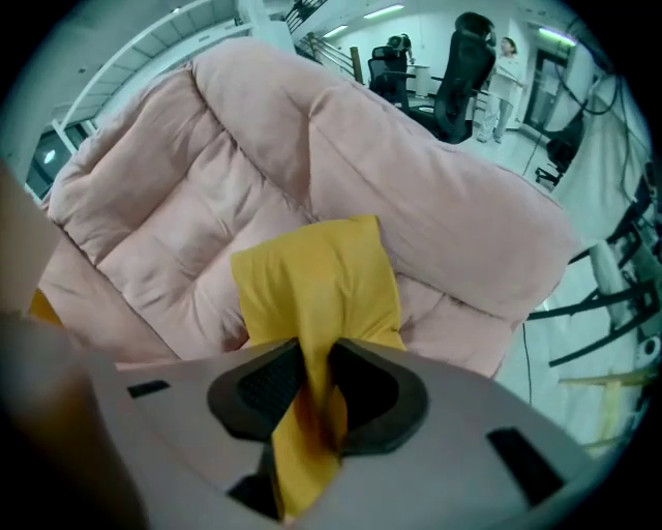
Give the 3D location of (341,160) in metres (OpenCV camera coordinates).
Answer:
(0.023, -0.133, 0.181)

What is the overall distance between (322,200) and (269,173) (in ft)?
0.35

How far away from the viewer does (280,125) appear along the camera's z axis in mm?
186

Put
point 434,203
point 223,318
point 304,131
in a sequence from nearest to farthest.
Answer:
1. point 434,203
2. point 304,131
3. point 223,318

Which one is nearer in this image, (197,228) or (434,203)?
(434,203)

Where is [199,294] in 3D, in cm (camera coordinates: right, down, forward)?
(-22.3, 5.6, 23.2)

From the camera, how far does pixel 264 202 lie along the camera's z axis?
250mm

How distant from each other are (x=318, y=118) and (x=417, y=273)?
259mm

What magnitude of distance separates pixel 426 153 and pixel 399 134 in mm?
41

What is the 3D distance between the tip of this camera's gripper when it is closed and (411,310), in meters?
0.17

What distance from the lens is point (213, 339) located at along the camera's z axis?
225 mm

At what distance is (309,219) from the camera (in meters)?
0.28

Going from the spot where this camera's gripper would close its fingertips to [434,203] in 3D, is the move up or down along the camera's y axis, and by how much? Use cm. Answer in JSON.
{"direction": "up", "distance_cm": 11.5}

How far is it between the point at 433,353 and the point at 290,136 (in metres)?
0.38

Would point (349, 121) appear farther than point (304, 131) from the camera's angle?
No

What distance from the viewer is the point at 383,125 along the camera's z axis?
0.15 m

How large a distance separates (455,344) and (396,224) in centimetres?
17.9

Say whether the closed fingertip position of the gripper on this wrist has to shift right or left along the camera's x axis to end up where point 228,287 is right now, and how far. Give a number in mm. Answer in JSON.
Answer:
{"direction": "left", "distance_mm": 161}

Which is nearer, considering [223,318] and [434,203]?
[434,203]

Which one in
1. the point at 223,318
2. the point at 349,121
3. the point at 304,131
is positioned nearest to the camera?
the point at 349,121

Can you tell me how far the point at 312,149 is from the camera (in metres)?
0.21

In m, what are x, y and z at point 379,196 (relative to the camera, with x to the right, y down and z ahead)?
(0.064, -0.078, 0.168)

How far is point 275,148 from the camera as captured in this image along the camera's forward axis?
0.686 feet

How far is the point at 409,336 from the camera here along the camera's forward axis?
0.634ft

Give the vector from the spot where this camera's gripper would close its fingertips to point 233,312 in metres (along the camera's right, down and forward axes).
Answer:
(-0.152, 0.033, 0.138)

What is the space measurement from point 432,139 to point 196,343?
481 mm

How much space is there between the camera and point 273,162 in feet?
0.74
